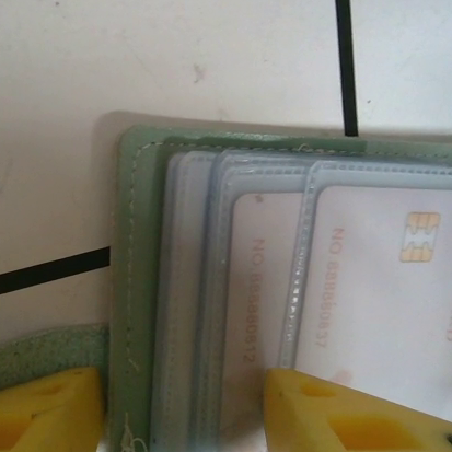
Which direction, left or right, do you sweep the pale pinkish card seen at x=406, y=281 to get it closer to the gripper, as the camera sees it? left
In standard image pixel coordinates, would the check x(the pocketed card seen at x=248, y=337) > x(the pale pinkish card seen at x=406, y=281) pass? no
